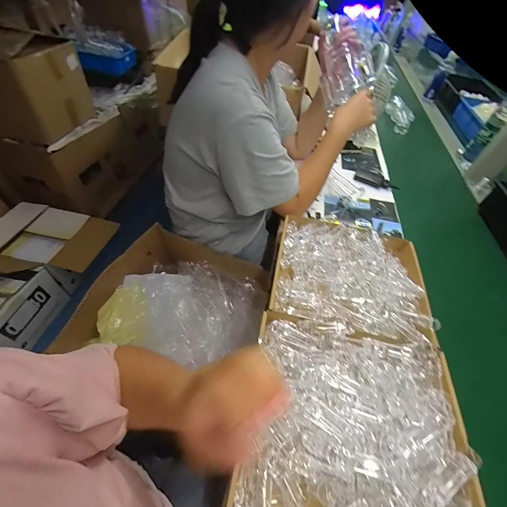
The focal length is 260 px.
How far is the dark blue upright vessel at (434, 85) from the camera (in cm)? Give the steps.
Edges: (444, 70), (427, 100)
Actual span: about 18.7 cm
Apparent span = sqrt((444 - 427)^2 + (100 - 70)^2) = 34 px
Distance from the camera = focal length * actual span / apparent span = 260 * 18.7 / 34 = 143.0 cm
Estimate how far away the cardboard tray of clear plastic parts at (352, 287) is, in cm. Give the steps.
Edges: (274, 285), (432, 323)
Actual span: about 34.9 cm
Apparent span = sqrt((432 - 274)^2 + (323 - 285)^2) = 163 px
Distance from the camera = focal length * actual span / apparent span = 260 * 34.9 / 163 = 55.7 cm
